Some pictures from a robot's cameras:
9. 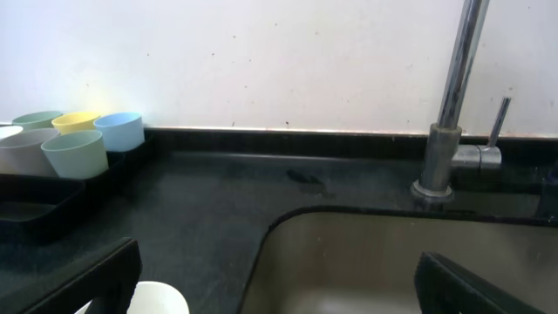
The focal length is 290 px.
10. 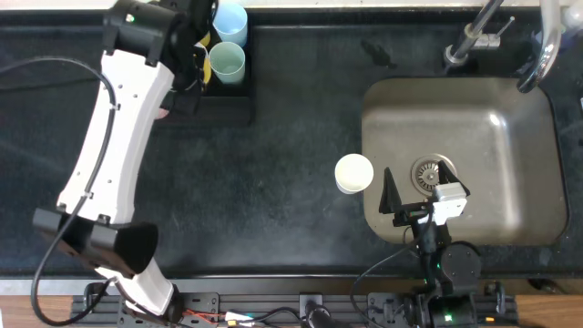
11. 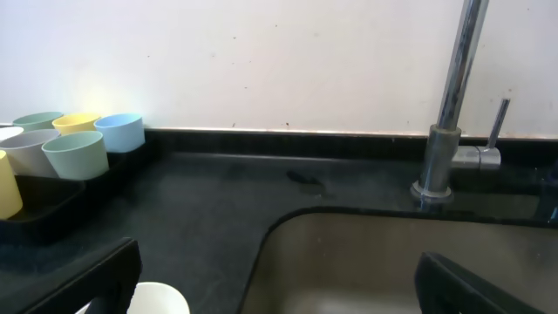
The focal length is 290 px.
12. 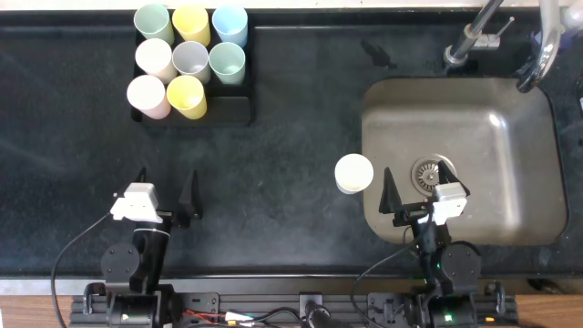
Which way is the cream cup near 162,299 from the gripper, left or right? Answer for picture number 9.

Left.

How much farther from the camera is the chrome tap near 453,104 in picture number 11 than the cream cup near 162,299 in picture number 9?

171 mm.

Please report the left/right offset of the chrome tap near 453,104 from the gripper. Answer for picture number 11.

212 mm right.

